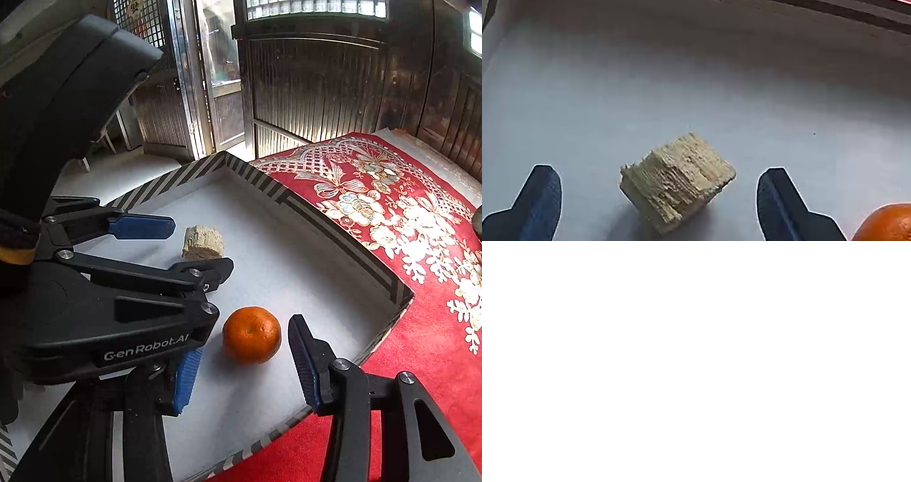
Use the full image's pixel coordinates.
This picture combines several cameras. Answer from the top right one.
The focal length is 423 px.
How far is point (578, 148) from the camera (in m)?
0.15
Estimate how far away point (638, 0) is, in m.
0.18
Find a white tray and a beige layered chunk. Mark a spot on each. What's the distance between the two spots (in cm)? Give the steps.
White tray: pixel (799, 109), depth ≈ 15.6 cm
Beige layered chunk: pixel (677, 181), depth ≈ 11.6 cm
Difference in the image plane ≈ 5.2 cm
Depth difference = 15.6 - 11.6 = 4.0 cm
Straight-line distance = √(difference in the image plane² + depth difference²) = √(5.2² + 4.0²) = 6.6 cm
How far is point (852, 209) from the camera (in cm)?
13.5
